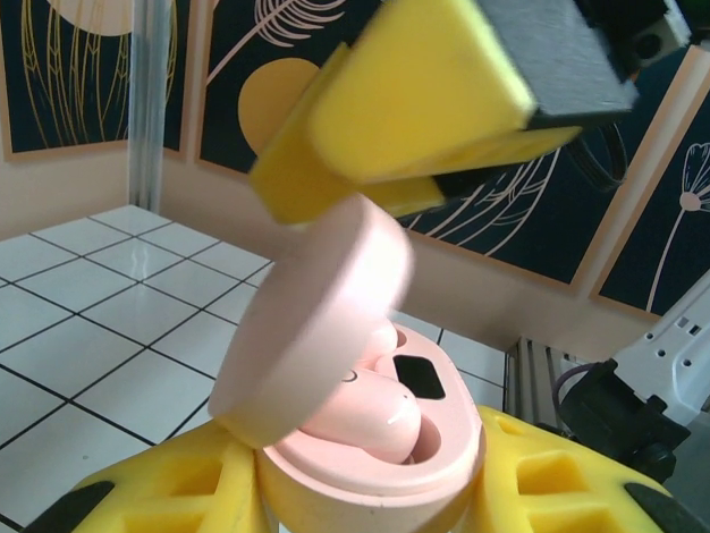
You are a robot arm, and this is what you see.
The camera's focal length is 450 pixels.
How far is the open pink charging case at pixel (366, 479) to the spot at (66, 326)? ~542 millimetres
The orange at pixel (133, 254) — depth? orange not found
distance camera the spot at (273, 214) ~109 millimetres
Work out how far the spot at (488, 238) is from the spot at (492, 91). ~647 millimetres
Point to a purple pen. not in view
